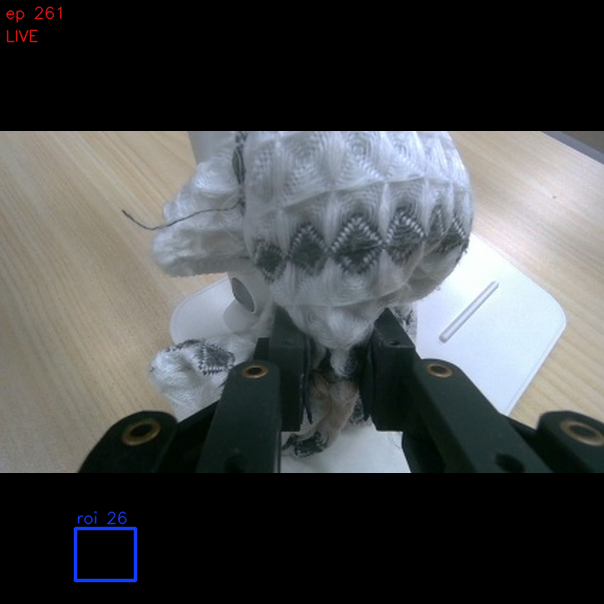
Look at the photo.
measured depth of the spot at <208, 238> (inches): 3.0
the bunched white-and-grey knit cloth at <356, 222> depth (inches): 2.5
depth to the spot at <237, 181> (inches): 2.8
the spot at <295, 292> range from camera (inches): 2.8
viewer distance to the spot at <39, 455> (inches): 4.2
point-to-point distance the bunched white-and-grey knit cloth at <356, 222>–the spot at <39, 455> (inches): 5.1
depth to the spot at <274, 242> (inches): 2.7
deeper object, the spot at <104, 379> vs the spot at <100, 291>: spot at <100, 291>
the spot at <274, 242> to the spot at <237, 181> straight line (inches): 0.7
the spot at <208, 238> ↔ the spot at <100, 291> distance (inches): 3.8
